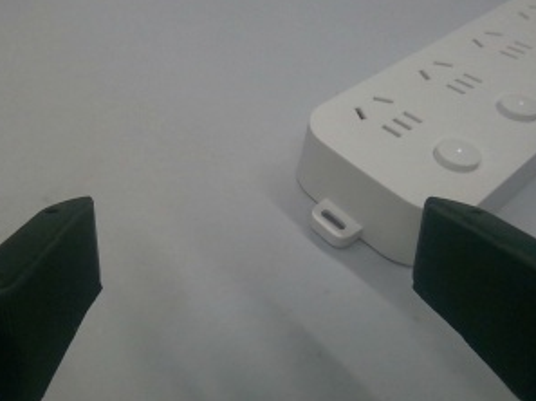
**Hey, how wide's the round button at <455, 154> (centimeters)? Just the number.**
1.5

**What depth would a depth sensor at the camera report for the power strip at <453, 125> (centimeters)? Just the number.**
14.4

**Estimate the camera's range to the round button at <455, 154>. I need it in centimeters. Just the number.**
13.1

